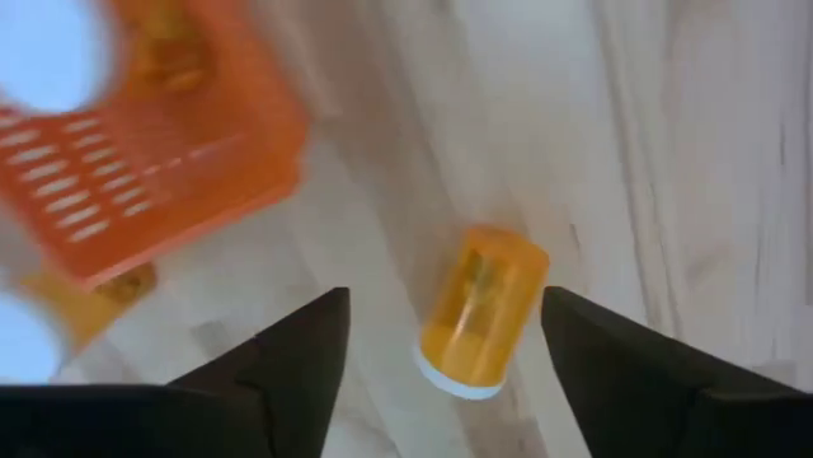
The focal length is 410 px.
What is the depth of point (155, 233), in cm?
17.4
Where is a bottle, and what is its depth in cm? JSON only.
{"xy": [473, 328], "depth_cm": 16.7}
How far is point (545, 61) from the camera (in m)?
0.17
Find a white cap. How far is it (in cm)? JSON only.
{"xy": [57, 50], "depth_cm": 11.6}
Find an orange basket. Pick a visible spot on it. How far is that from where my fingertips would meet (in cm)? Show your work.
Where the fingertips would meet: at (448, 301), depth ≈ 10.9 cm
Orange basket: at (131, 173), depth ≈ 19.5 cm
Ahead = object depth - fingertip depth = 19.5 - 10.9 = 8.6 cm
Right of the fingertips ≈ -14.3 cm
Down from the fingertips ≈ -4.6 cm
Total distance = √(ahead² + right² + down²) = √(8.6² + (-14.3)² + (-4.6)²) = 17.3 cm
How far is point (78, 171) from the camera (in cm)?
17.4
